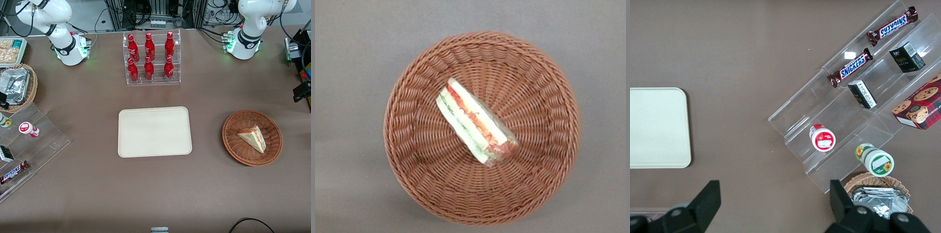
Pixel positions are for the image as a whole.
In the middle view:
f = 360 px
**Question:** Quick check: width of the basket at pixel <415, 161>, in centimetres? Round it.
**Answer:** approx. 29cm

**Question:** What distance is the sandwich at pixel <477, 123> from the camera at, in centimetres? Round it.
**Answer:** approx. 48cm

